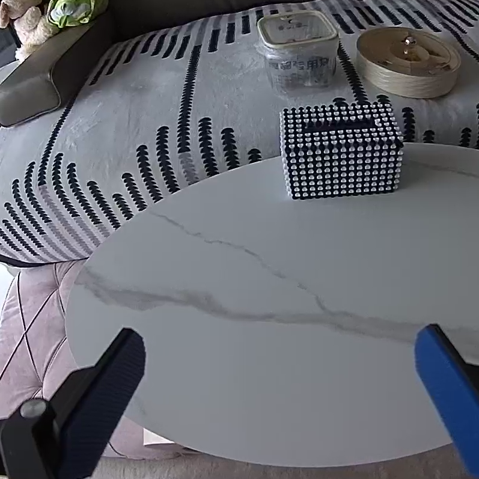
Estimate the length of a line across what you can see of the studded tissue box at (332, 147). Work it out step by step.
Real size ≈ 18.4 cm
Endpoints: (280, 151), (402, 144)
Apparent size = √((402 − 280)² + (151 − 144)²) = 122 px
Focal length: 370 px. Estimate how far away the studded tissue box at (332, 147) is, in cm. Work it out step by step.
Depth = focal length × real size ÷ apparent size = 370 × 18.4 ÷ 122 = 55.8 cm
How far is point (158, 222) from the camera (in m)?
0.628
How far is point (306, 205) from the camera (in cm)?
60.9
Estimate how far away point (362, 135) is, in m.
0.535
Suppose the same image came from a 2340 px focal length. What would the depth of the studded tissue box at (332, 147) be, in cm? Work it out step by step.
Depth = focal length × real size ÷ apparent size = 2340 × 18.4 ÷ 122 = 352.9 cm
